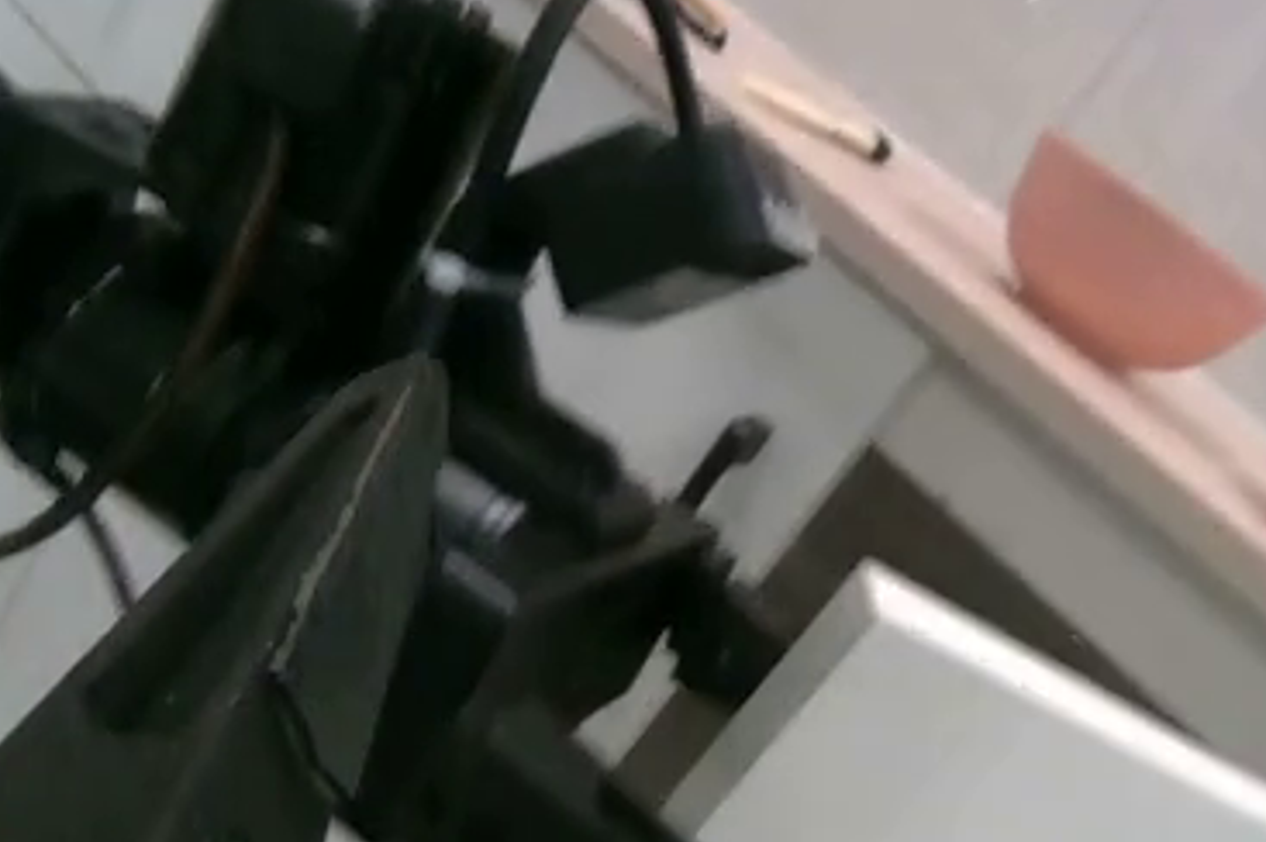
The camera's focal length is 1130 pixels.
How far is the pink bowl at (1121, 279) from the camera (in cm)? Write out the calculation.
True size ~ 12.3 cm
Edge pixels: (1013, 195), (1217, 354)
Size in the image = sqrt((1217 - 1013)**2 + (354 - 195)**2) = 259 px
Distance = focal length * true size / size in the image = 1130 * 12.3 / 259 = 53.7 cm
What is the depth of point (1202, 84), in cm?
95.6
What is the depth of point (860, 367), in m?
0.471
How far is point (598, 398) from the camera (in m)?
0.533
